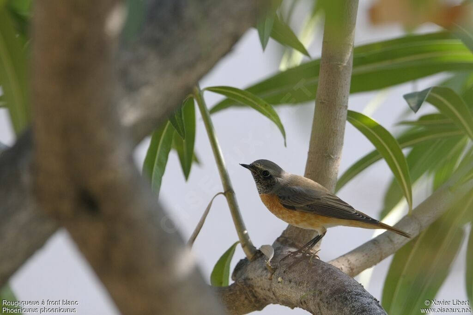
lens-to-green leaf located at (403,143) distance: 605 mm
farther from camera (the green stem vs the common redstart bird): the common redstart bird
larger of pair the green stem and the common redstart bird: the common redstart bird
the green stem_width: 6 mm
